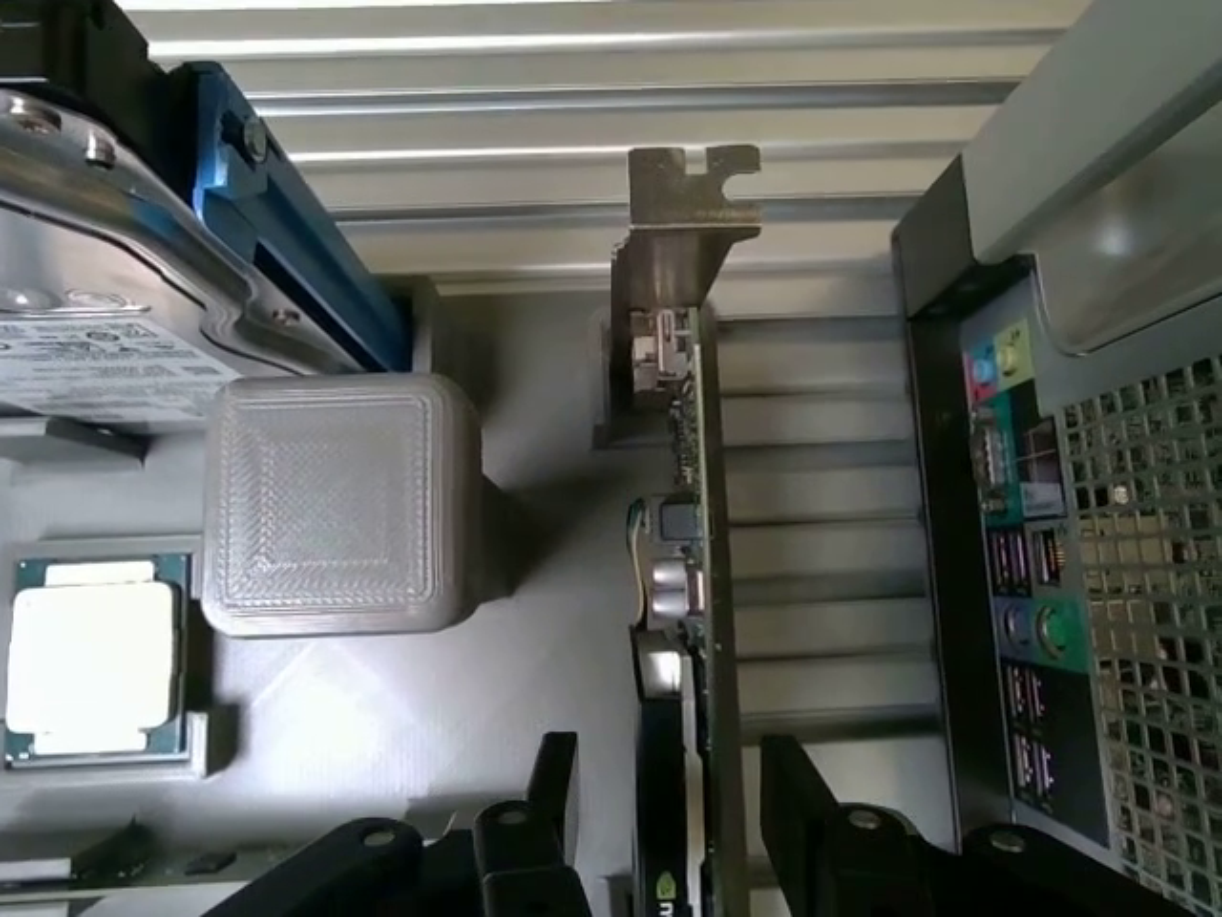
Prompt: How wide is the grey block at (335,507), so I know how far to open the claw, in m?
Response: about 0.030 m

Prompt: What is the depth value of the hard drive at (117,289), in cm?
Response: about 11.3 cm

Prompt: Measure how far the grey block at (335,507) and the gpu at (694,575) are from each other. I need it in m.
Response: about 0.080 m

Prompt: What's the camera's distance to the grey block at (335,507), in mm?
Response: about 79 mm

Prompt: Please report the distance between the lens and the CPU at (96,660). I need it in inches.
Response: about 7.7 in

